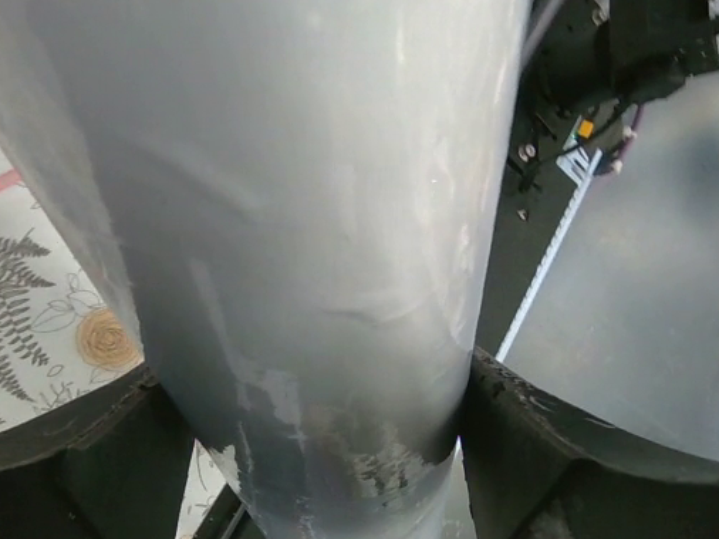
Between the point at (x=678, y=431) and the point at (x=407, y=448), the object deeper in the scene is the point at (x=678, y=431).
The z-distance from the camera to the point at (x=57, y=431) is 8.1 centimetres.
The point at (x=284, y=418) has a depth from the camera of 9.0 centimetres.
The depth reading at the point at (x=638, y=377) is 55.2 centimetres.
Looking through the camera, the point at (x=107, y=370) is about 32.5 centimetres away.
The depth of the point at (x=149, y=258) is 6.8 centimetres.
